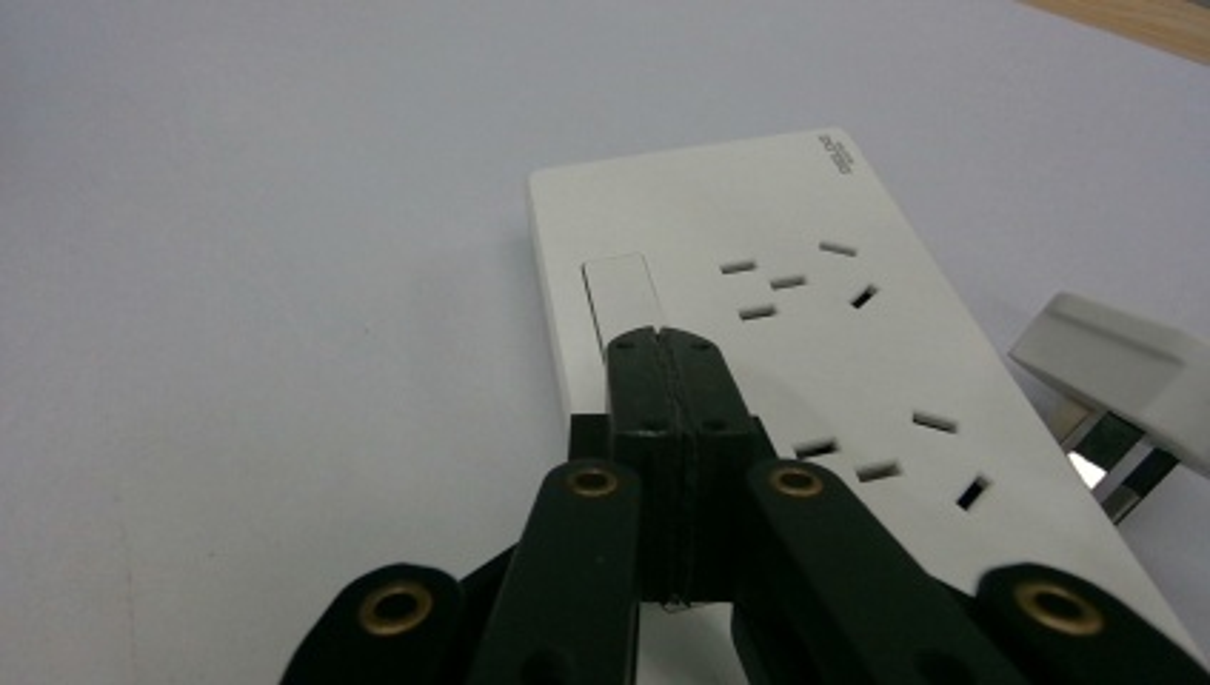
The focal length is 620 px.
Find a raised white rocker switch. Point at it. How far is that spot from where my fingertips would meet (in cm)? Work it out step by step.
Where the fingertips would meet: at (653, 378), depth: about 11.2 cm
Raised white rocker switch: at (620, 301), depth: about 13.0 cm
Forward = object depth - fingertip depth = 13.0 - 11.2 = 1.8 cm
Right of the fingertips: about -0.5 cm
Down from the fingertips: about -1.5 cm
Distance = sqrt(forward^2 + right^2 + down^2) = sqrt(1.8^2 + (-0.5)^2 + (-1.5)^2) = 2.4 cm
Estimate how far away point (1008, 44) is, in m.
0.226
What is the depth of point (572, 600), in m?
0.052
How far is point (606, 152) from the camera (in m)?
0.196
